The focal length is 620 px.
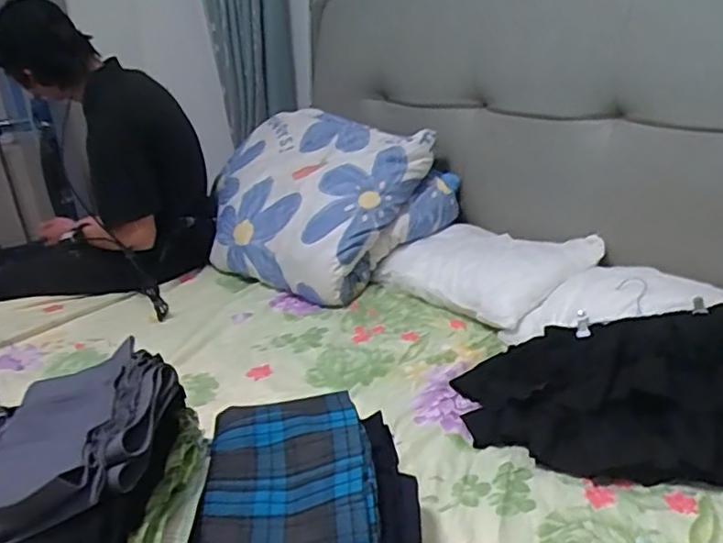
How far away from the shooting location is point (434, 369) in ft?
3.639

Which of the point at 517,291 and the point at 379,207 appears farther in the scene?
the point at 379,207

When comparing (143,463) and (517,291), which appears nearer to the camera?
(143,463)

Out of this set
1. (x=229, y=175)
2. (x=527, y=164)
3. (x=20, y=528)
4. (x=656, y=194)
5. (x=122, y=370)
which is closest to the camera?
(x=20, y=528)

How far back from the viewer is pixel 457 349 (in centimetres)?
115.8

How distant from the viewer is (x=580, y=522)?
0.766m

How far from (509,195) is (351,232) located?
1.211 ft

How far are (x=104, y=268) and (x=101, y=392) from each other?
0.867m

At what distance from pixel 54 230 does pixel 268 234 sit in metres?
0.561

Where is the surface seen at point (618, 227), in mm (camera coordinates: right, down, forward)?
(507, -86, 1230)

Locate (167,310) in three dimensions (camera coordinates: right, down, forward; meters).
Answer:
(-0.435, 0.087, 1.392)

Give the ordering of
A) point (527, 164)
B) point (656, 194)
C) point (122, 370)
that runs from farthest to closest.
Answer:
point (527, 164)
point (656, 194)
point (122, 370)

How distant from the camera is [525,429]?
91.4cm

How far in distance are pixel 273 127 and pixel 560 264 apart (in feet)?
2.741

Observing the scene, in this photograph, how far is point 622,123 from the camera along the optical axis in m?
1.188

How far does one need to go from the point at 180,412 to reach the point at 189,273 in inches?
34.16

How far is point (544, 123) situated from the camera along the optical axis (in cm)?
130.0

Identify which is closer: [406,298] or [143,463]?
[143,463]

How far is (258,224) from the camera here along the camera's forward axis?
58.08 inches

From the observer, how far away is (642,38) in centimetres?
117.1

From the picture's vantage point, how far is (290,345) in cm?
124.3

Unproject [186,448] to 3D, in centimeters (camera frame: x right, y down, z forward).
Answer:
(-19.3, 19.5, 68.6)

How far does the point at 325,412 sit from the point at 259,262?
0.728m
